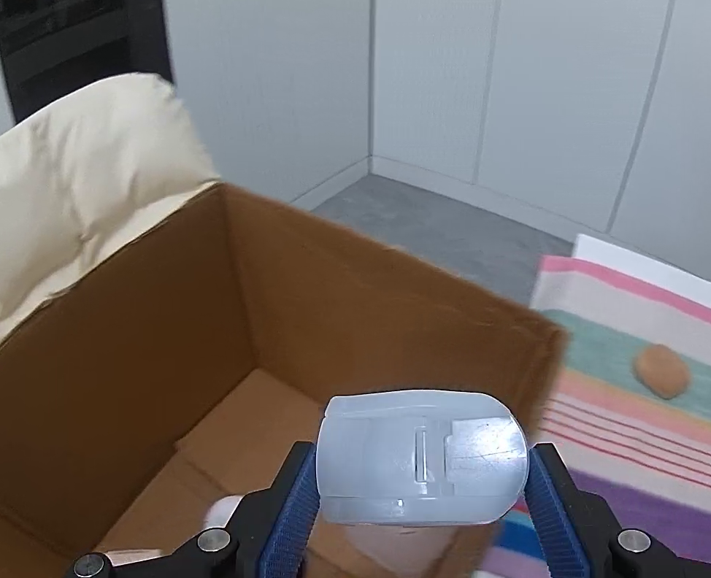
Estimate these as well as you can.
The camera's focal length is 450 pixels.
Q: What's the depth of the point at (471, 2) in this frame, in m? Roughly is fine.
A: 1.09
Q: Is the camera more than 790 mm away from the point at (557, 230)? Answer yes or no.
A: yes
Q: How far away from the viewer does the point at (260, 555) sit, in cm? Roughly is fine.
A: 7
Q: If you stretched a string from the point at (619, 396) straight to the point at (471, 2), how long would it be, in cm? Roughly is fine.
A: 119
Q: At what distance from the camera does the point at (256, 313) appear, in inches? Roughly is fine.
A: 16
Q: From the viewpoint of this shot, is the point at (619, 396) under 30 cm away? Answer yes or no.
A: no
